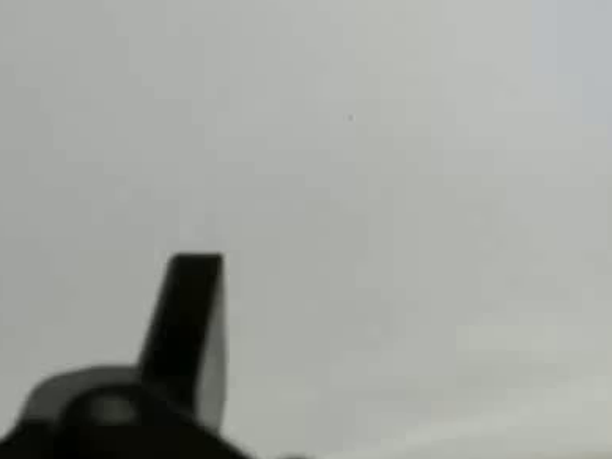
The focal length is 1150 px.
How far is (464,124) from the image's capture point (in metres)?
0.49

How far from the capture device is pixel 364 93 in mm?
473

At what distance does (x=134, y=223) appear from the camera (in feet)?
1.55

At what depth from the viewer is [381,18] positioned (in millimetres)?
465

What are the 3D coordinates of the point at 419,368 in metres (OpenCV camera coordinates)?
(0.051, 0.062, 0.519)

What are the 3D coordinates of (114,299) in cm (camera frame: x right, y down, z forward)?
(-8.0, 2.9, 48.0)

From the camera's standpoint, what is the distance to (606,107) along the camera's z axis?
0.50 meters

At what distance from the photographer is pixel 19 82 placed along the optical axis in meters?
0.44

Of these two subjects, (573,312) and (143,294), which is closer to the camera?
(143,294)

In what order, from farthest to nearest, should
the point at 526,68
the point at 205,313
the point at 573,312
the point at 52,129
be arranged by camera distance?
1. the point at 573,312
2. the point at 526,68
3. the point at 52,129
4. the point at 205,313

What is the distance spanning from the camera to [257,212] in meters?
0.48

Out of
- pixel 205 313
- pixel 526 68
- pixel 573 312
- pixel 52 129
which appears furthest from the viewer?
pixel 573 312

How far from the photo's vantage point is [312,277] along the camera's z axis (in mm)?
495

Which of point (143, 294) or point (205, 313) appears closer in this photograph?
point (205, 313)

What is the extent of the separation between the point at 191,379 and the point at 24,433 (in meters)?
0.02

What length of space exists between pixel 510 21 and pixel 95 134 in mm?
177

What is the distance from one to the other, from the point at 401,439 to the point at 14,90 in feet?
0.76

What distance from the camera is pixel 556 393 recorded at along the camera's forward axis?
53.7 cm

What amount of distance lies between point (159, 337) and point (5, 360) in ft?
1.19

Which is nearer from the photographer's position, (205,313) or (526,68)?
(205,313)

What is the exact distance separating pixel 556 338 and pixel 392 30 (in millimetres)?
165

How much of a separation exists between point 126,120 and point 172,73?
0.03 meters

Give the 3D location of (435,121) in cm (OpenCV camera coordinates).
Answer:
(5.4, -4.6, 48.3)
